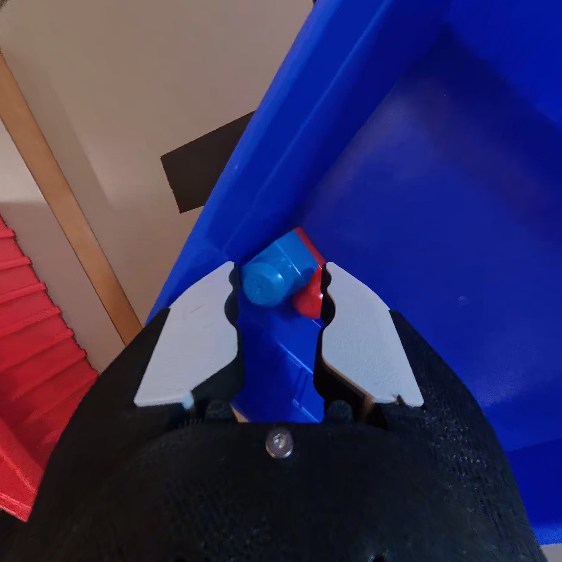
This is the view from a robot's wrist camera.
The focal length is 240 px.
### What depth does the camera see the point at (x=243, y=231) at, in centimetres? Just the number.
12.6

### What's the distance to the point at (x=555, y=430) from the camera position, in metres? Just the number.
0.177

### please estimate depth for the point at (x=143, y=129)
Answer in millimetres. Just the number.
197

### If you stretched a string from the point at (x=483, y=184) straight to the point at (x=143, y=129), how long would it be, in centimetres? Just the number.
25.1

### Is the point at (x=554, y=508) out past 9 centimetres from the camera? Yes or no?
yes

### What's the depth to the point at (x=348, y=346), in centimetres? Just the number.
7.7

